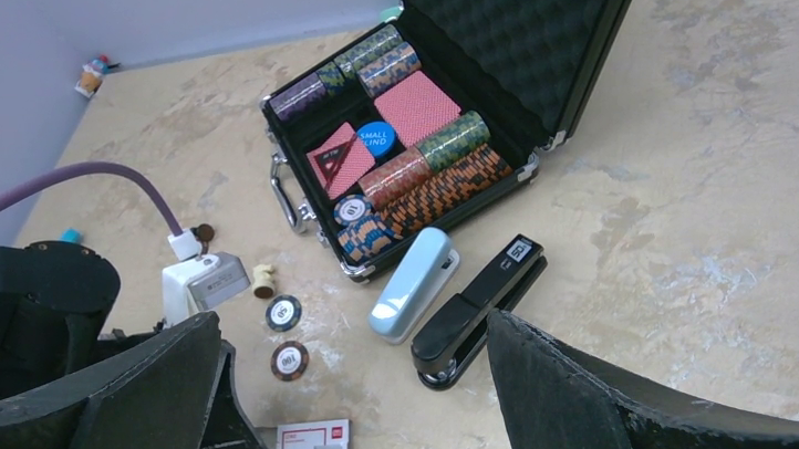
does the stapler at x=447, y=344 fall within 10 cm of gripper tips
no

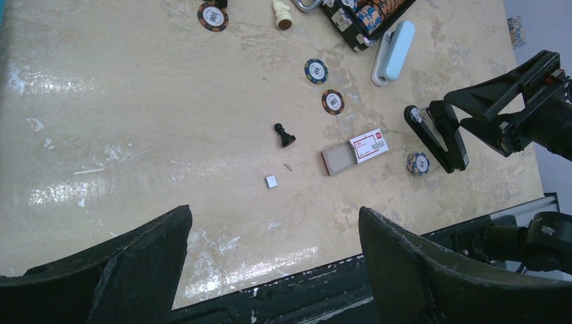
does the black pawn fall within 12 cm of gripper tips
no

